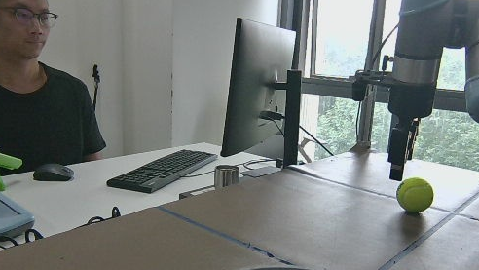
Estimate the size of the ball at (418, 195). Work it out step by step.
Actual span ≈ 6.3 cm
Edges: (396, 195), (432, 195)
Span in the image = 432 − 396 = 36 px
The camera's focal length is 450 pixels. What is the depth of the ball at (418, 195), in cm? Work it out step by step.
Depth = focal length × actual span / span in the image = 450 × 6.3 / 36 = 78.8 cm
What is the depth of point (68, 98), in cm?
147.7
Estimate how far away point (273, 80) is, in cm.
128.6
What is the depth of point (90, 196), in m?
1.150
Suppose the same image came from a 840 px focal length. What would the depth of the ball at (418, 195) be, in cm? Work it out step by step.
Depth = focal length × actual span / span in the image = 840 × 6.3 / 36 = 147.0 cm
